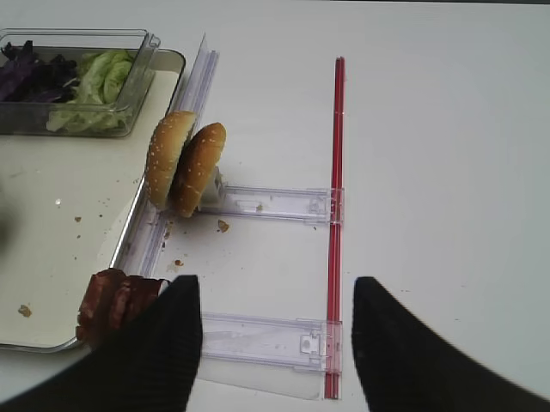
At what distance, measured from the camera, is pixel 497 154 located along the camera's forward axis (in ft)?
1.340

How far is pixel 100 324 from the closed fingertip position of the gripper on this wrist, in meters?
0.213

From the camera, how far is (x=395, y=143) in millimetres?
422

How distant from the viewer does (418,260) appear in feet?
1.148

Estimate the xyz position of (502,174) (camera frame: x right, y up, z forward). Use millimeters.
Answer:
(210, 17, 394)

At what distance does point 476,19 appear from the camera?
0.531 m

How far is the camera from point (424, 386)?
0.222 ft

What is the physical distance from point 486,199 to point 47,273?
1.290ft

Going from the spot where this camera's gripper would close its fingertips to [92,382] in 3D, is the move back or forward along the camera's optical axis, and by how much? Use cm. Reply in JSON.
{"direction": "back", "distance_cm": 5.2}

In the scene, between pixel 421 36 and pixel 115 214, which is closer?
pixel 115 214

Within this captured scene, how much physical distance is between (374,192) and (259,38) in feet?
0.875

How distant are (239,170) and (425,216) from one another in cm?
18.0

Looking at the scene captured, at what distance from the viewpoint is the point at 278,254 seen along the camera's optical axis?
36.2cm

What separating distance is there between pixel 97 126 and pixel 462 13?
0.464 metres

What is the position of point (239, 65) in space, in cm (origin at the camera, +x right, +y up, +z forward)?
(-4.6, 15.3, 50.5)

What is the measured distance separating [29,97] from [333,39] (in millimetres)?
355

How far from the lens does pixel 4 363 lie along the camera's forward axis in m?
0.333

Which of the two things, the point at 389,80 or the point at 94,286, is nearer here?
the point at 94,286

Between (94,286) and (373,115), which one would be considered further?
(373,115)

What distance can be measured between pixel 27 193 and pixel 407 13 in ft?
1.620

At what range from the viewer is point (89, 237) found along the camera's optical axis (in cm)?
38.6

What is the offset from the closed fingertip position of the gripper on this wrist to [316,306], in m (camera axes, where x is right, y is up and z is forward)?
(0.032, -0.065, 0.212)

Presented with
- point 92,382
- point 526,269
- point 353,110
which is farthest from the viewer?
point 353,110

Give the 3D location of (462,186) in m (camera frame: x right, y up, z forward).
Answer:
(0.171, 0.006, 0.389)

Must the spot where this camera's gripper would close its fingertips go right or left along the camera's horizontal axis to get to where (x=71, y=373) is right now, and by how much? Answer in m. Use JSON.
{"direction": "left", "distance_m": 0.035}

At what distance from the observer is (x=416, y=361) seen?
0.076 meters

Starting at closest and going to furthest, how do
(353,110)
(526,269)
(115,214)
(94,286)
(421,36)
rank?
(94,286), (526,269), (115,214), (353,110), (421,36)
